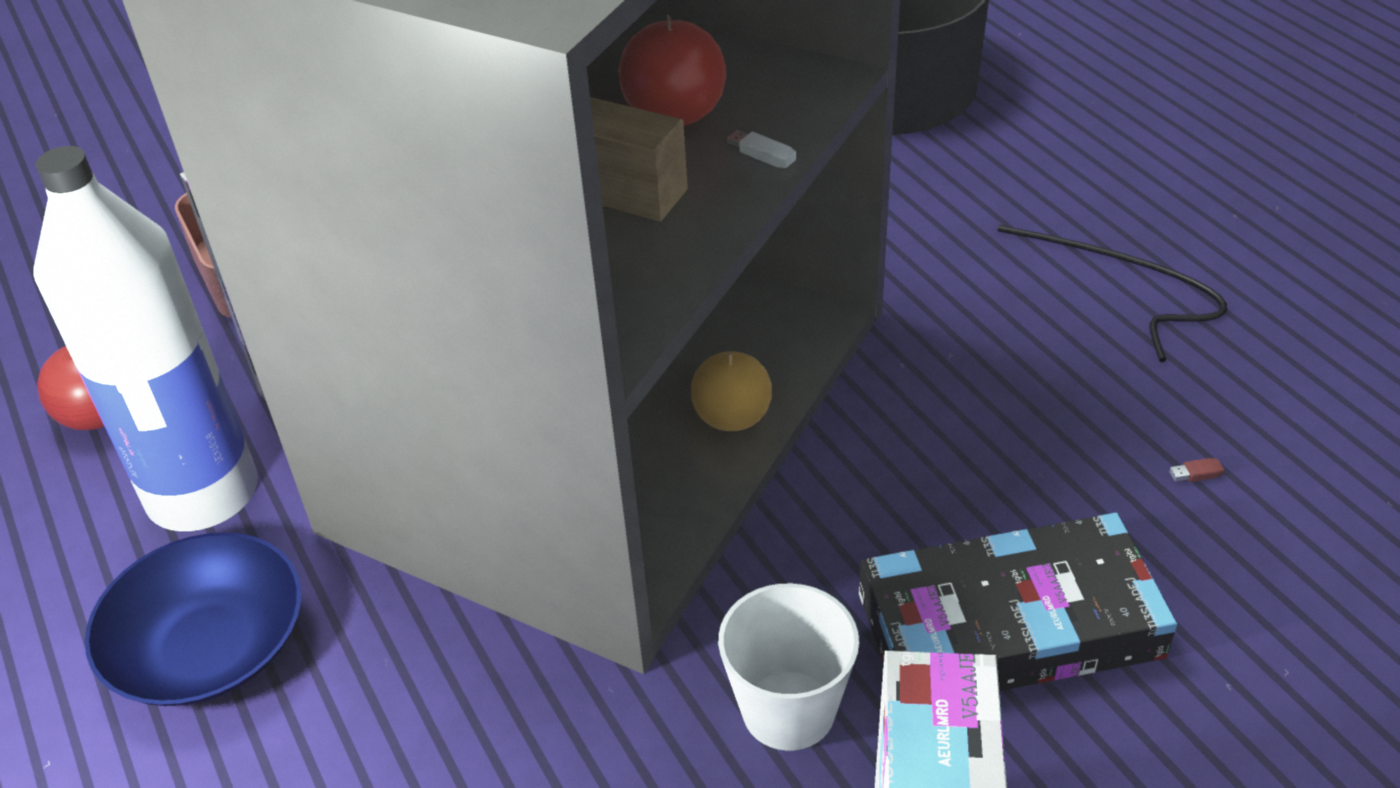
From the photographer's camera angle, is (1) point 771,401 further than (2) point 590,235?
Yes

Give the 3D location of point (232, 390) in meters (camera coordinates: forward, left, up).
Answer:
(1.209, 0.392, 0.003)

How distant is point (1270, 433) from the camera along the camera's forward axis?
1119mm

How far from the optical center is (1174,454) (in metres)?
1.108

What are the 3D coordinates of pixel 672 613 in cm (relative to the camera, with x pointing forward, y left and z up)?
(100.3, 1.9, -15.3)

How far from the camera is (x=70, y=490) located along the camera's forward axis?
113.4 cm

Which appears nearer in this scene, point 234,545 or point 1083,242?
point 234,545

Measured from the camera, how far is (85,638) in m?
0.984

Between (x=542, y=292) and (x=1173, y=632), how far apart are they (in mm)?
487

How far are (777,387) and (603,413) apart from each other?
366mm

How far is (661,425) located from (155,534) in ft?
1.296

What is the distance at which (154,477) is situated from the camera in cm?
105.6

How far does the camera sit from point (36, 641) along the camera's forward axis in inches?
40.53

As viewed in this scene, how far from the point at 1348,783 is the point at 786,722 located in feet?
1.163

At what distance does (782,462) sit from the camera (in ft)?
3.678

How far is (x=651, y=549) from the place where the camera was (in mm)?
1045

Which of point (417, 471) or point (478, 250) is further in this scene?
point (417, 471)

